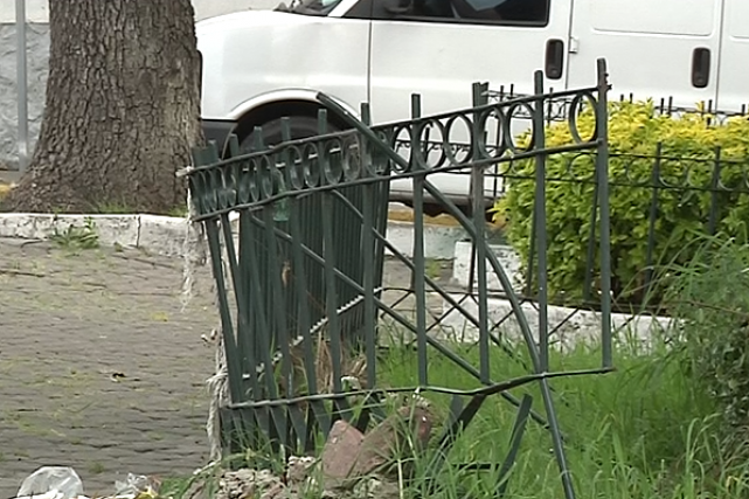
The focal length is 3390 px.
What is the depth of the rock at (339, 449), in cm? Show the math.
Endpoints: (348, 423), (327, 487)
Real size ≈ 17.2 cm
Size in the image = sqrt((348 - 327)^2 + (487 - 423)^2) = 67 px
Distance = focal length * real size / size in the image = 3390 * 17.2 / 67 = 870.3 cm
